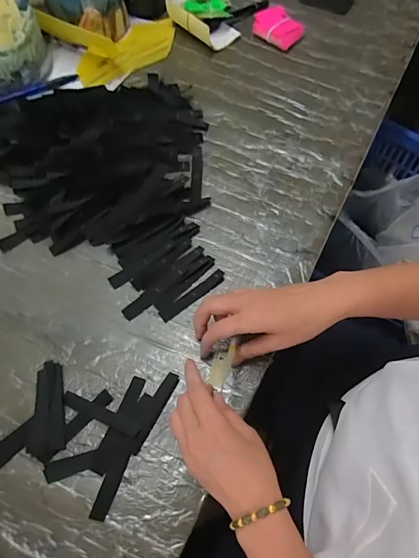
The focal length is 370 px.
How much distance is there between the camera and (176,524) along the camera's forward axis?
0.320 m

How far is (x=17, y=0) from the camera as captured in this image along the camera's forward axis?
0.595 meters

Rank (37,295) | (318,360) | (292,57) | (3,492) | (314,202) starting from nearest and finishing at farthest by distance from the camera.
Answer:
(3,492), (37,295), (314,202), (318,360), (292,57)

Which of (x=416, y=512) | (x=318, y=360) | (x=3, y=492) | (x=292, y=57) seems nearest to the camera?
(x=416, y=512)

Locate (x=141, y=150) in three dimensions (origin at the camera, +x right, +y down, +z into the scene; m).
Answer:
(-0.085, -0.155, 0.531)

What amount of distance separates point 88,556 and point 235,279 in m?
0.324

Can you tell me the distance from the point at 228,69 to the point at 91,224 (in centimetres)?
34.0

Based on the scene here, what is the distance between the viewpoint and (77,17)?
2.103 ft

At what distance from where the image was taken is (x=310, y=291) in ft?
1.201

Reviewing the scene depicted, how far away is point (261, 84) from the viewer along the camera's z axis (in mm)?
622

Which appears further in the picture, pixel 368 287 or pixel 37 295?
pixel 37 295

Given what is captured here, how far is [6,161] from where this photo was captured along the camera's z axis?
0.542 meters

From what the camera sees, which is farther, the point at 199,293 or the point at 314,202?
the point at 314,202

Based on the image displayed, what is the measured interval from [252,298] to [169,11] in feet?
1.718

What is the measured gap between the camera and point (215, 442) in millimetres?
302

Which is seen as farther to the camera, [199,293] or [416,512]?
[199,293]

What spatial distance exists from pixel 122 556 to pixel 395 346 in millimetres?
434

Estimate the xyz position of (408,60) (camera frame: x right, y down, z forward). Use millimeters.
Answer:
(315, -327, 644)

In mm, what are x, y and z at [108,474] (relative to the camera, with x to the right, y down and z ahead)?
(-100, 199, 347)

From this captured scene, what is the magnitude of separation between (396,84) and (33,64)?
52.5cm

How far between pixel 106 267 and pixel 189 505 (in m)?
0.285

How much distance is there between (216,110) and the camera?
59.3 centimetres

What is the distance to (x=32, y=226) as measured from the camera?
492 millimetres
